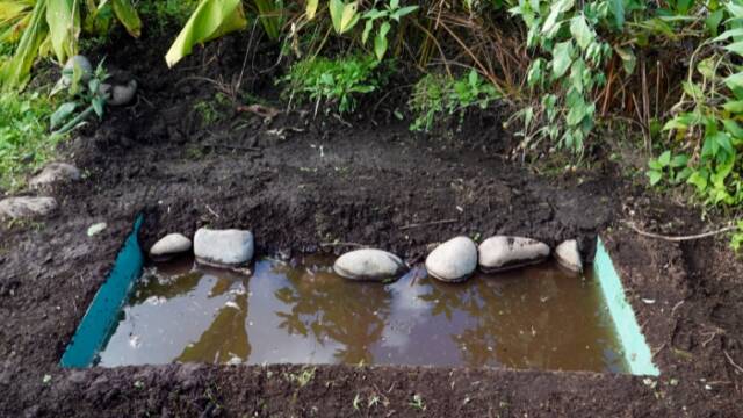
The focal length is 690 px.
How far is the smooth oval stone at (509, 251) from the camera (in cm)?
318.0
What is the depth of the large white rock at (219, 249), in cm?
323.2
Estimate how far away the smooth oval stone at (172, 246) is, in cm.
326.4
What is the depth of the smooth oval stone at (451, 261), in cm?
313.9
